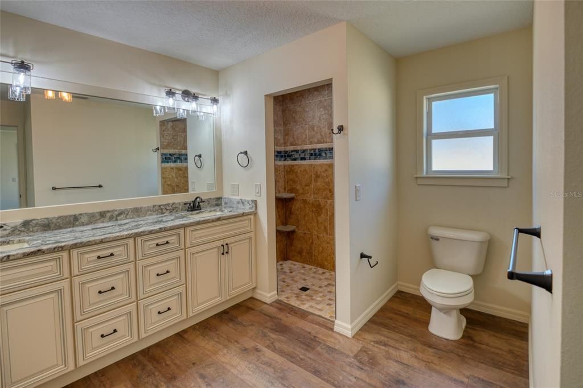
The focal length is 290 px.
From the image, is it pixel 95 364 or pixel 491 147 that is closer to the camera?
pixel 95 364

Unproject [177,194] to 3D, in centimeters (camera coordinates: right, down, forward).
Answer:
(-112, 0, 286)

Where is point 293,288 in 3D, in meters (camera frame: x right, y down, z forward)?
(0.02, 1.04, 3.21)

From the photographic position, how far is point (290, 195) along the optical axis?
3893 millimetres

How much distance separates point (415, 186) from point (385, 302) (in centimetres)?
117

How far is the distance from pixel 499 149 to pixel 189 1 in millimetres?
2611

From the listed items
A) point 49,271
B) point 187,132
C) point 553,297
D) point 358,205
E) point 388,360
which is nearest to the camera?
point 553,297

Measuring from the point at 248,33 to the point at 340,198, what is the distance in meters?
1.50

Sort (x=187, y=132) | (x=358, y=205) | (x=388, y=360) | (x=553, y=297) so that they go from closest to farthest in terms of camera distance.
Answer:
1. (x=553, y=297)
2. (x=388, y=360)
3. (x=358, y=205)
4. (x=187, y=132)

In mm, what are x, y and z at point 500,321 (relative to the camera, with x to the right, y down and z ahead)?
(1757, 1069, 2430)

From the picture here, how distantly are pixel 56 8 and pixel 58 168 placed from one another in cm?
108

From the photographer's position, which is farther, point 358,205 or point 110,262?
point 358,205

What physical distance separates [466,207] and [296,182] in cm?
203

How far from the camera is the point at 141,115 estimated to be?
2602mm

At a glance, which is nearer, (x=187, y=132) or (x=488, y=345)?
(x=488, y=345)

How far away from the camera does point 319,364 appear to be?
1.95m

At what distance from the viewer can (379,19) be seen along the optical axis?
2115 millimetres

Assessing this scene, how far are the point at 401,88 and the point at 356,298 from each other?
2060 mm

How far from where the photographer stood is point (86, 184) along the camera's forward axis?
2295 millimetres

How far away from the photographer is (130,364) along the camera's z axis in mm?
1998

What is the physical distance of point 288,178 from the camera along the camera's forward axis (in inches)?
159

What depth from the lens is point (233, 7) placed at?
1.95m

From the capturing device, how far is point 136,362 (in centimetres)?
201
